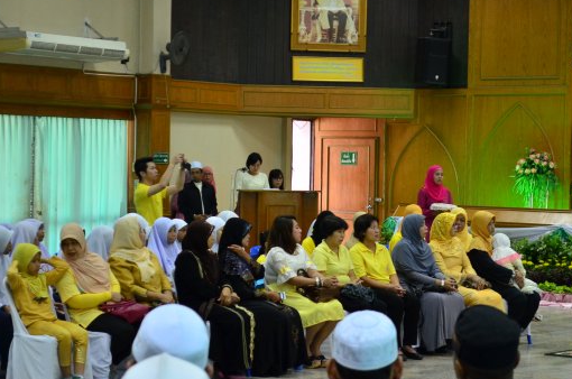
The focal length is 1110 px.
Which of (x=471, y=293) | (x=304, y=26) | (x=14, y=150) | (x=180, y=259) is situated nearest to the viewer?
(x=180, y=259)

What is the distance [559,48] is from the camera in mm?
15456

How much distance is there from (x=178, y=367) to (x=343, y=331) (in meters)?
0.97

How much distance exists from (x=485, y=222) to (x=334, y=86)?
670cm

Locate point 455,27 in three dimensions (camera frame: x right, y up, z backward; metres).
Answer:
(2.49, 2.37, -16.21)

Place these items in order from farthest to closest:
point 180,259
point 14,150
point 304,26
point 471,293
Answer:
1. point 304,26
2. point 14,150
3. point 471,293
4. point 180,259

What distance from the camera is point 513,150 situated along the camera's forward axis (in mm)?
15789

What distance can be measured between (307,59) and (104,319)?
908 centimetres

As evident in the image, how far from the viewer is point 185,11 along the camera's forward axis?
1504cm

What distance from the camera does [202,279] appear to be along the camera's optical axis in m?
7.85

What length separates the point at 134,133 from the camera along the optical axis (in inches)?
583

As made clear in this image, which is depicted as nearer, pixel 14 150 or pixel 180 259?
pixel 180 259

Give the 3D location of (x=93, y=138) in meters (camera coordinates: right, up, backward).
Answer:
(-2.48, 0.66, -14.32)

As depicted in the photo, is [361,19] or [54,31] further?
[361,19]

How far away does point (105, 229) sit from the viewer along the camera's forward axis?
852 cm

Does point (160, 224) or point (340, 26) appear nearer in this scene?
point (160, 224)

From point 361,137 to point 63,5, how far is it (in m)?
5.22

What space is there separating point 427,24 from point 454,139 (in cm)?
175

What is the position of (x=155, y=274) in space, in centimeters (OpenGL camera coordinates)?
(-95, -62, -808)

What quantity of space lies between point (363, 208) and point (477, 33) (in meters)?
3.09

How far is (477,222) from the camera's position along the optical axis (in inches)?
383

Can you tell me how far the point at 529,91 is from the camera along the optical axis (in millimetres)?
15697

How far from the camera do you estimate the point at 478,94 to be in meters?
16.0
